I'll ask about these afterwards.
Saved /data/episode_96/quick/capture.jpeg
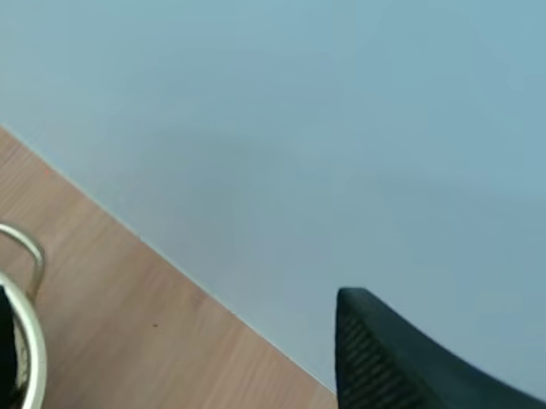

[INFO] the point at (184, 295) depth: 519 mm
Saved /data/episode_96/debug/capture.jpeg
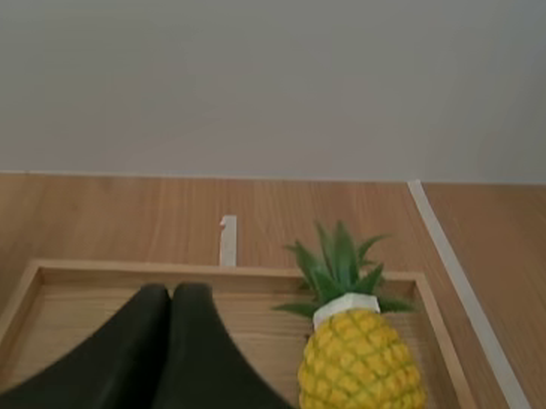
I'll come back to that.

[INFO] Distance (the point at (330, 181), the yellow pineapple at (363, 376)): 283 mm
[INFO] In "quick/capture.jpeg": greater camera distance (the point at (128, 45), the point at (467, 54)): The point at (128, 45)
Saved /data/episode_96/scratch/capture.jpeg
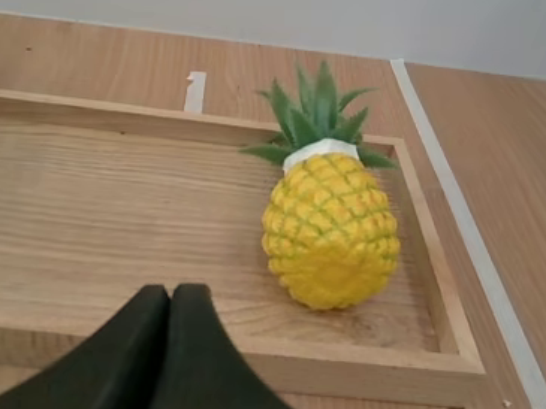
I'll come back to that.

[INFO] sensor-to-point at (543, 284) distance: 322 mm
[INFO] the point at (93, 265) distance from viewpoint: 267 mm
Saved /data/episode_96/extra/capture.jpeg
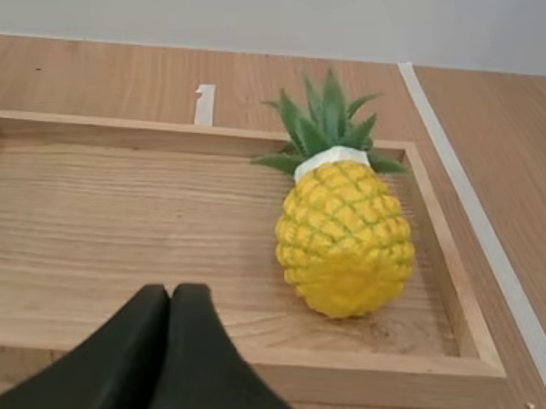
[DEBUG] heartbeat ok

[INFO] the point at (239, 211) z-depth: 319 mm
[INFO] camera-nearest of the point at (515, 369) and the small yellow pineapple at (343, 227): The small yellow pineapple at (343, 227)
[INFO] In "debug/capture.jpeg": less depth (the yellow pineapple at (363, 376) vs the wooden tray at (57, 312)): The yellow pineapple
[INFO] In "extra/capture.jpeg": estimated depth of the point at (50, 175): 321 mm
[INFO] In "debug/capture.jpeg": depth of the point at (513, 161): 533 mm
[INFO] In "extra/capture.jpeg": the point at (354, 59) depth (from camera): 491 mm
